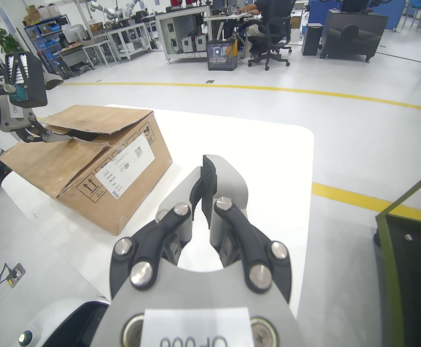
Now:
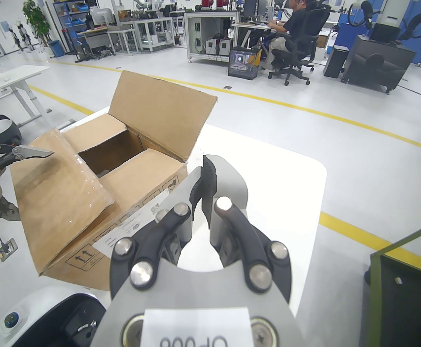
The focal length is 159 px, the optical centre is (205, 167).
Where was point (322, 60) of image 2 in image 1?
[299, 40]
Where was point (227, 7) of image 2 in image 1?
[196, 3]
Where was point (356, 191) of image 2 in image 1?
[351, 159]
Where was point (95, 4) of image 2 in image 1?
[66, 22]
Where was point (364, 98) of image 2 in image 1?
[346, 70]
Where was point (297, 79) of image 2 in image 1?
[277, 62]
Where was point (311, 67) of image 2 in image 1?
[288, 48]
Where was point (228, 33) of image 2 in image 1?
[202, 28]
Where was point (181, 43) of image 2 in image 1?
[157, 46]
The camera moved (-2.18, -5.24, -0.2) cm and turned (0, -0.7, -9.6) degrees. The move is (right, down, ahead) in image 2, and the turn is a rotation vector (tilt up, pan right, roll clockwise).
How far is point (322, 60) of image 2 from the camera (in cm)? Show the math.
In image 1: (299, 40)
Lens distortion: too large to triangulate
Depth by eye ≈ 335.4 cm
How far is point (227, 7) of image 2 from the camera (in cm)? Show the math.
In image 1: (196, 3)
Lens distortion: too large to triangulate
Depth by eye ≈ 296.7 cm
